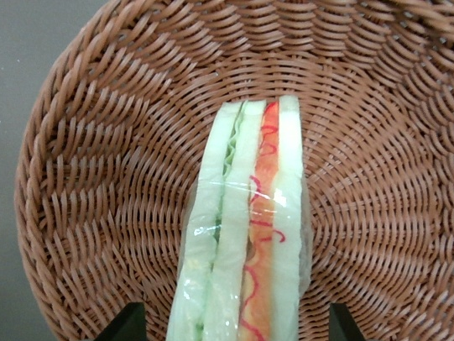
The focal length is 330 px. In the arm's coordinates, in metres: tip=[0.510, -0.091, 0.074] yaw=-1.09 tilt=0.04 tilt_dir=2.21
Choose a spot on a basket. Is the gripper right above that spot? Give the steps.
Basket: at (414, 94)
Going straight down, the gripper lands at: (239, 310)
Offset right in the picture ≈ 0.101 m
Offset up in the picture ≈ 0.110 m
Picture right, in the arm's axes = (cos(yaw), sin(yaw)) = (cos(-1.09), sin(-1.09)) = (0.462, -0.887)
Picture up, in the arm's axes = (-sin(yaw), cos(yaw)) = (0.887, 0.462)
Move = offset right × picture right + offset up × picture up = 0.101 × (0.462, -0.887) + 0.110 × (0.887, 0.462) = (0.144, -0.039) m
Target = tip + move = (0.510, -0.091) + (0.144, -0.039) = (0.654, -0.130) m
Distance to move = √(0.144² + (-0.039)²) = 0.149 m
Lined up (within 0.02 m)? 0.149 ≥ 0.02, so no
